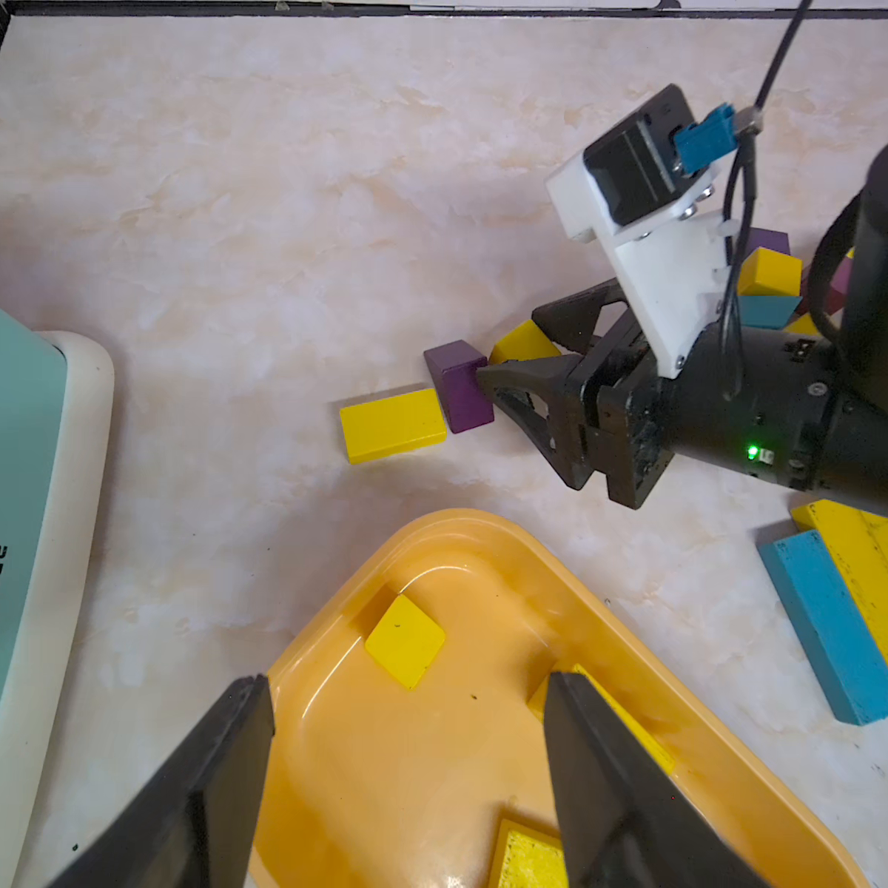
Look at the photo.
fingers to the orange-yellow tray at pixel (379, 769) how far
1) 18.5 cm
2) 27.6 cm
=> 1
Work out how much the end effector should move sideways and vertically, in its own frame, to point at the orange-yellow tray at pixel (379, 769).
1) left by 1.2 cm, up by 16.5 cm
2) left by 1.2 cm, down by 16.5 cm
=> 2
